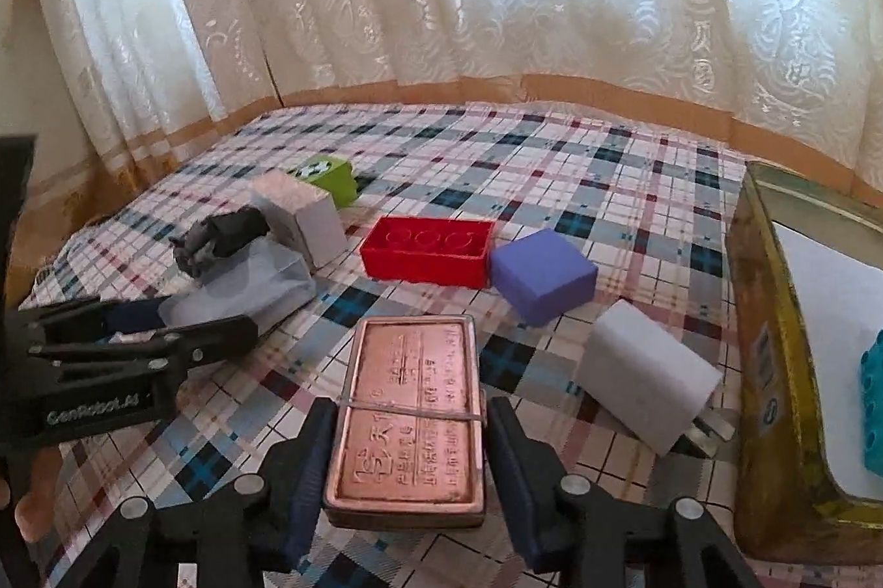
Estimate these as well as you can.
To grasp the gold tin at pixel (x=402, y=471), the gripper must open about 1.6 inches.
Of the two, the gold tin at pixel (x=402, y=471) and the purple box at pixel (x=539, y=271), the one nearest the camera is the gold tin.
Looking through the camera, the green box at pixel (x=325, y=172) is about 10.3 inches away.
